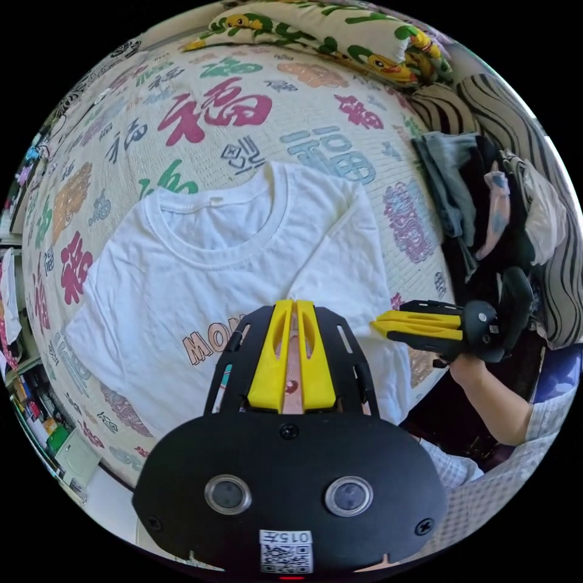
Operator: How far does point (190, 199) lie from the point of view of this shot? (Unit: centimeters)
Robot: Point (190, 199) has a depth from the camera of 18.9 cm.
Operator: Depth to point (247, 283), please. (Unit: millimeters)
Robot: Point (247, 283) has a depth from the camera of 224 mm.
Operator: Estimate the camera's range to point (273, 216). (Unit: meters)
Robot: Measured from the camera, point (273, 216) is 0.220 m away.
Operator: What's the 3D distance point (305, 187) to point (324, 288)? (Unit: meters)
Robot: As the crow flies, point (305, 187) to point (324, 288) is 0.156 m.
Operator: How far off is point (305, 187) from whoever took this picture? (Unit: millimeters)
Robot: From the lens, point (305, 187) is about 225 mm away.
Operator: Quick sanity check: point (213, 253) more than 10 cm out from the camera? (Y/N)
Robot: Y.
